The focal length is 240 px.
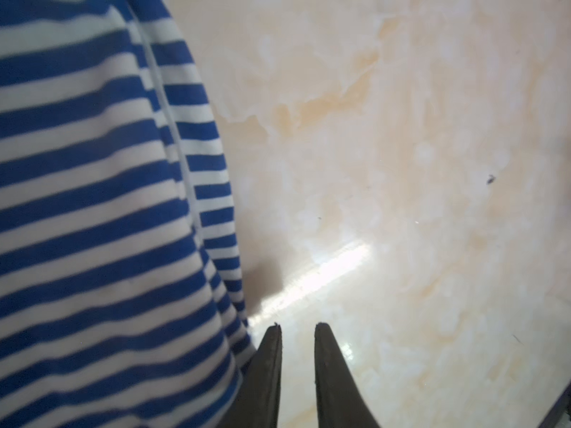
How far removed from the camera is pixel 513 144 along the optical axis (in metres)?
0.164

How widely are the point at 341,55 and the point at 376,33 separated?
21 millimetres

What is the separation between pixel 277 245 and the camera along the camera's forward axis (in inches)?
4.16

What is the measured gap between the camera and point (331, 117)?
0.103 m

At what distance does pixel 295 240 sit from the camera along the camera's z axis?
0.357ft

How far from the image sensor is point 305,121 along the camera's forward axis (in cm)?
9.8

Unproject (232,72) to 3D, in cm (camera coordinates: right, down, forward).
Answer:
(-1.8, -4.7, 8.4)

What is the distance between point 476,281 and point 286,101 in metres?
0.196

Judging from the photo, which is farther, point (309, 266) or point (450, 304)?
point (450, 304)

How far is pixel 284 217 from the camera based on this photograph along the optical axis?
0.342ft

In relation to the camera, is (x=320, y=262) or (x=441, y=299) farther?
(x=441, y=299)

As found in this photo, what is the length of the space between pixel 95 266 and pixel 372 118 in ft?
0.386

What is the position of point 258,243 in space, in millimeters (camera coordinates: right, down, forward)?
(-11, 12, 102)

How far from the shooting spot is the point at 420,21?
110mm

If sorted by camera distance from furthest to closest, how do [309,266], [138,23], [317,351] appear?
[309,266], [317,351], [138,23]

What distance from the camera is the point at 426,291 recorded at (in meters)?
0.157

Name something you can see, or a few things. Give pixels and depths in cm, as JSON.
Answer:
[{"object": "tank tops", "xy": [61, 186], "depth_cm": 6.4}]

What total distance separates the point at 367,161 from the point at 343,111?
1.02 inches
